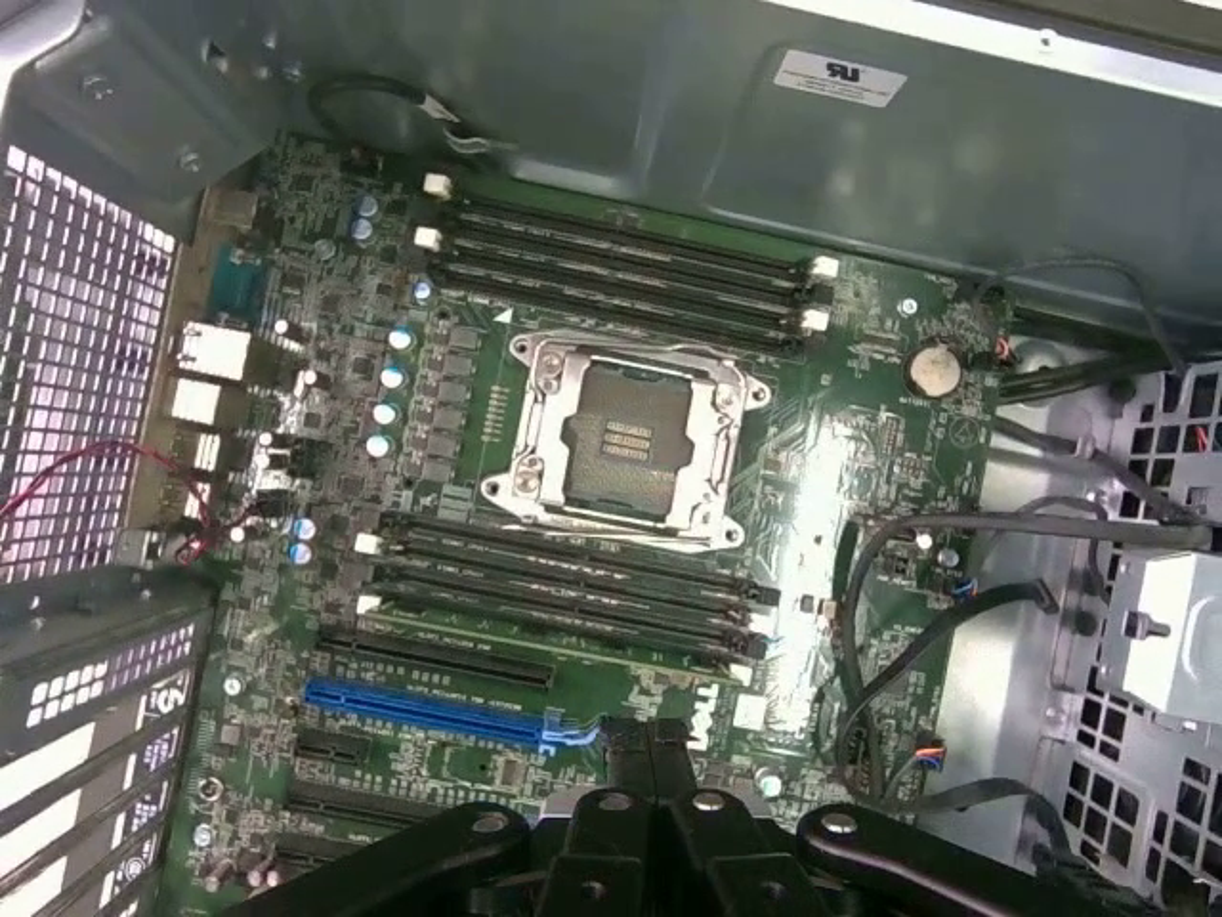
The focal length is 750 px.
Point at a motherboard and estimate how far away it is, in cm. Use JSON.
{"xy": [554, 449], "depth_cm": 29.0}
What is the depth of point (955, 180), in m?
0.231
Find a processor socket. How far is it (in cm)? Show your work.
Location: (631, 425)
Edge pixels: (519, 418), (731, 459)
Apparent size = √((731 - 519)² + (459 - 418)²) = 216 px
True size ≈ 8.5 cm
Depth = focal length · true size / apparent size = 750 · 8.5 / 216 = 29.5 cm
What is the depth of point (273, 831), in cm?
29.2
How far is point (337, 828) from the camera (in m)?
0.292
